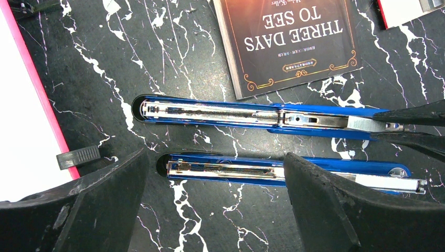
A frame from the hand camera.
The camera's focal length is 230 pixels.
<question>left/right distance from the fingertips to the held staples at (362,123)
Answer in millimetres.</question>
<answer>right 141</answer>
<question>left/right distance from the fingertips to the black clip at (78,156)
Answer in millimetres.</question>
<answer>left 114</answer>
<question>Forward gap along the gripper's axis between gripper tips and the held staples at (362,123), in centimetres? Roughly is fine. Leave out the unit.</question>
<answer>6</answer>
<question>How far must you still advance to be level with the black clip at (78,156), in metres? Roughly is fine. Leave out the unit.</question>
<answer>0.02</answer>
